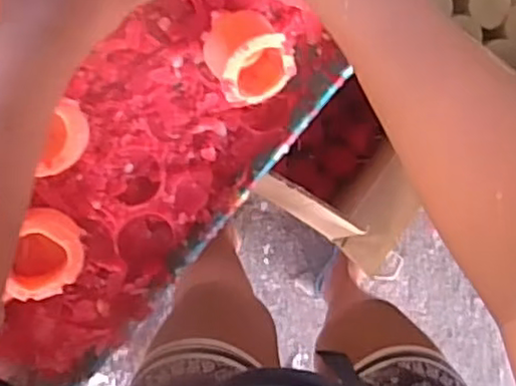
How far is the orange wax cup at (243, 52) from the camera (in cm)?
44.3
